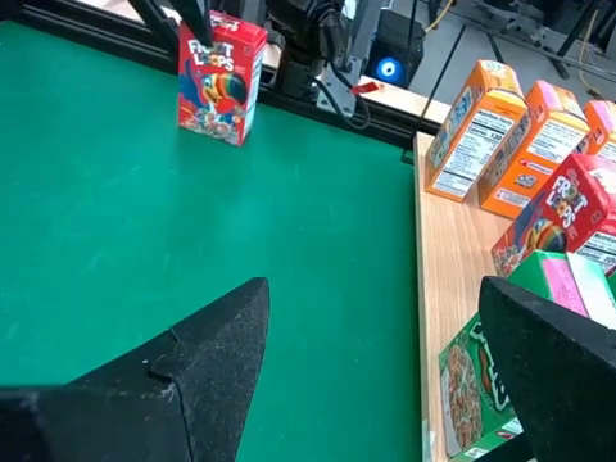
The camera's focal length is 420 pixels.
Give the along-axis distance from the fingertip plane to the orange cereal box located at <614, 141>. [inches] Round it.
11 in
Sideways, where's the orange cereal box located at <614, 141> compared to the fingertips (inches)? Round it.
right 9 in
